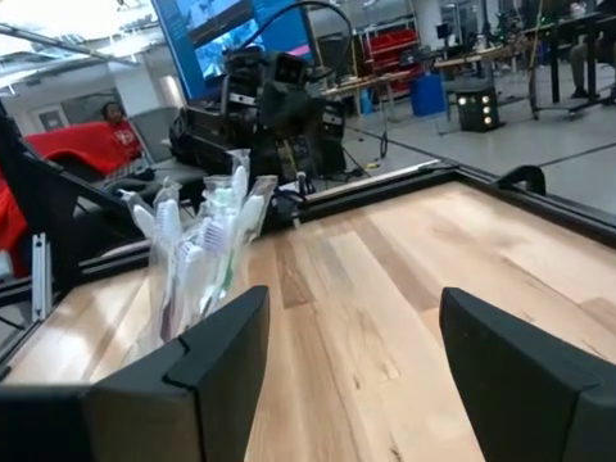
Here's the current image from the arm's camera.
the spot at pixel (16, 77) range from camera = 465 cm
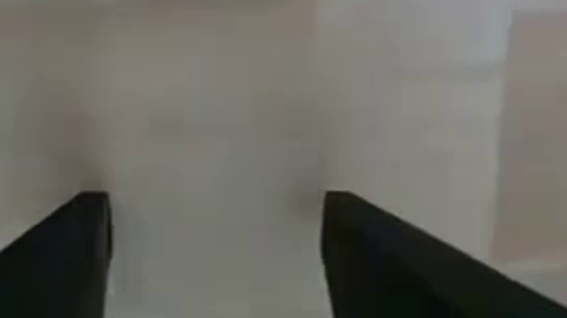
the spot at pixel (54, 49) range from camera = 9 cm
